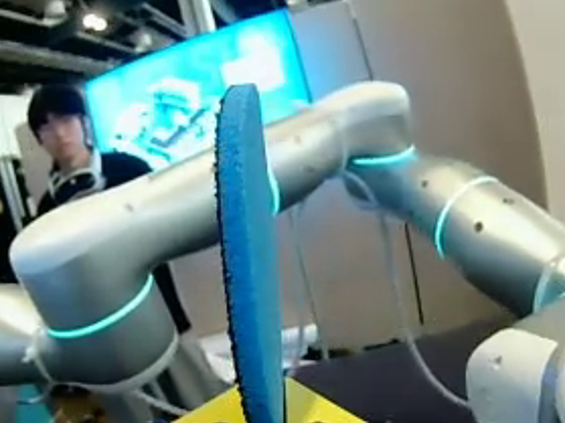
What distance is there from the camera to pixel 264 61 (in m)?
1.65

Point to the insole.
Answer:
(237, 233)

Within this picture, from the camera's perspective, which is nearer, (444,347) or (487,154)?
(444,347)

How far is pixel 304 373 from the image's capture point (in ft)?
3.30

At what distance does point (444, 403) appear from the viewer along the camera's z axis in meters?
0.73

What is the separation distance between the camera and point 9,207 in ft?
7.19

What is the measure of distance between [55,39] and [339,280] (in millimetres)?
4803

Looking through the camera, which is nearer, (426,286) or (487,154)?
(487,154)

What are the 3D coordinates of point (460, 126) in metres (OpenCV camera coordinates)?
(0.785, -0.378, 1.741)

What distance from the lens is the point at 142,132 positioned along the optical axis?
1.86 meters

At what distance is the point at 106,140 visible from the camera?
6.271ft

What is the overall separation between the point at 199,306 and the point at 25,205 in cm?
127.9

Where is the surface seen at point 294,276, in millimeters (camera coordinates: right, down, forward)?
(64, 337, 2202)

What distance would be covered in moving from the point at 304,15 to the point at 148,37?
15.338ft

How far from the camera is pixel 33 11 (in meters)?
4.01

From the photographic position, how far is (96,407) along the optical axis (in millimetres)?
2408

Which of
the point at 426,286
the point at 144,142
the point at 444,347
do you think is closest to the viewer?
the point at 444,347

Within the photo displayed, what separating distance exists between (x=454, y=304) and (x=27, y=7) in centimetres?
501.7
